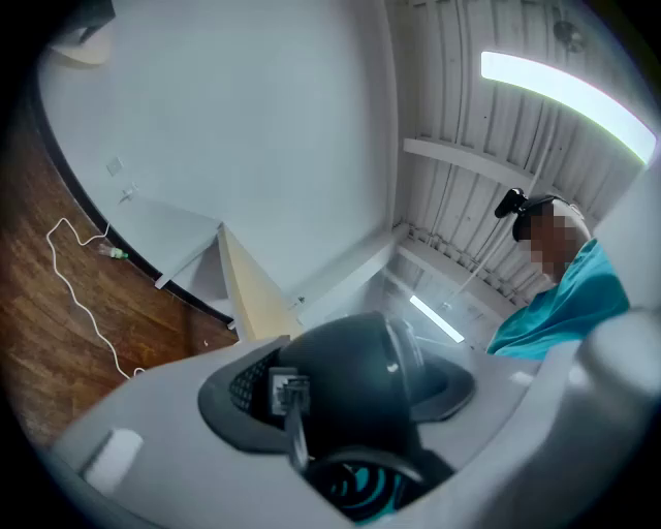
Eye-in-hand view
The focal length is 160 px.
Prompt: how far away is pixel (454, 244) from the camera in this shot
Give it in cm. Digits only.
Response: 180.5

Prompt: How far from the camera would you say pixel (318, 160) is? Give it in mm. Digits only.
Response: 1106

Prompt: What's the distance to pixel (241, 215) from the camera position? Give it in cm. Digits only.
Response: 100.5

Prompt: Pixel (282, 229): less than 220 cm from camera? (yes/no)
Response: yes

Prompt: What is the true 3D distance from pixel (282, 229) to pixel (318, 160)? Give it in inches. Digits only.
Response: 25.3

